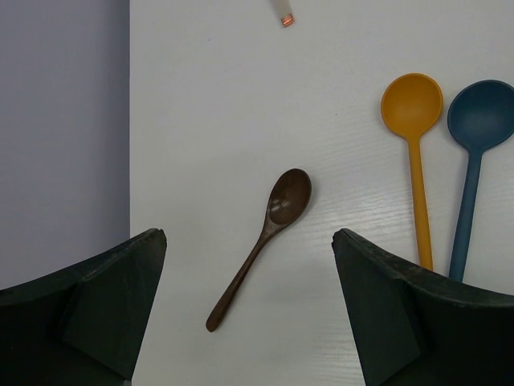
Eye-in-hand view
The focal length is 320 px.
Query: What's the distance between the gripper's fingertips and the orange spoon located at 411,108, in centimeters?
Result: 16.5
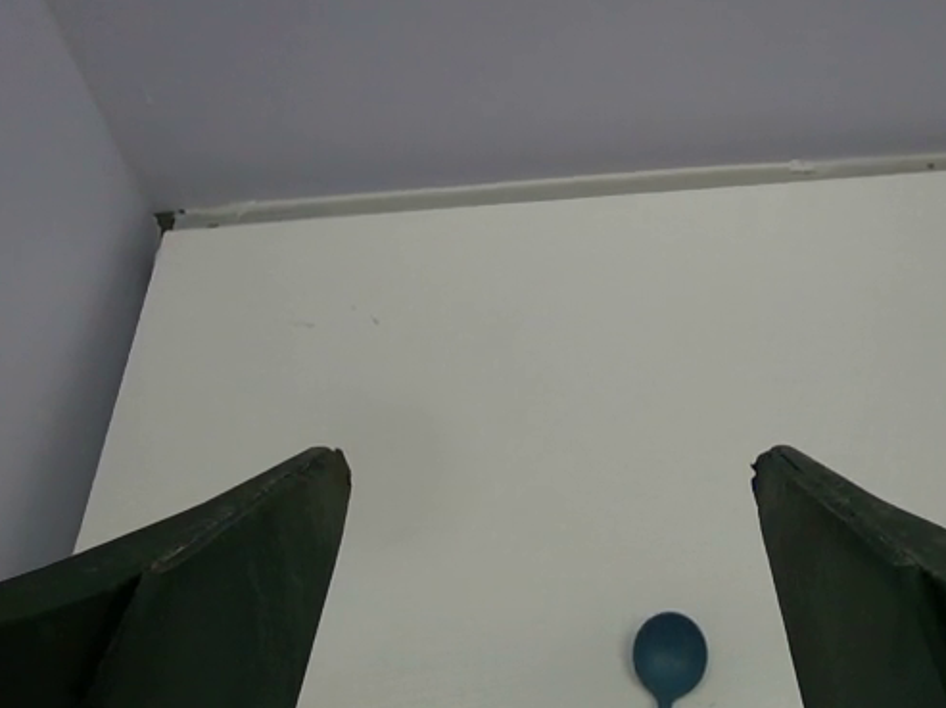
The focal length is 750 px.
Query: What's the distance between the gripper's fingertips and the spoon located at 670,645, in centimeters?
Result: 30.8
